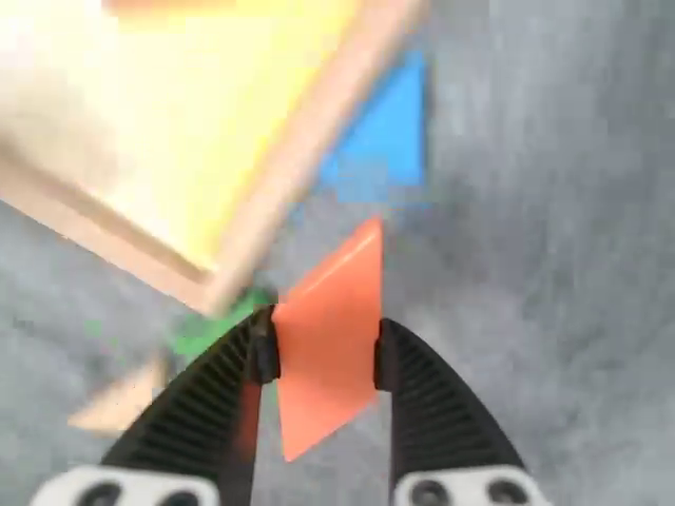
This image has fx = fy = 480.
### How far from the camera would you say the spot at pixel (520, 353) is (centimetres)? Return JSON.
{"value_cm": 19.4}

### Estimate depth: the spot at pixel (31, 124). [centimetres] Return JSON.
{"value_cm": 15.0}

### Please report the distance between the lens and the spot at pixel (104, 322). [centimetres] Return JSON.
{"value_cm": 18.1}

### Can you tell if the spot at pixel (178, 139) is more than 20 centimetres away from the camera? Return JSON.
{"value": false}

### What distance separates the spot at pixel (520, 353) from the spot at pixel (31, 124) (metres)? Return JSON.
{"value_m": 0.194}

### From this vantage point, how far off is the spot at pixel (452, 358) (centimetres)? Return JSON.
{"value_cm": 19.5}

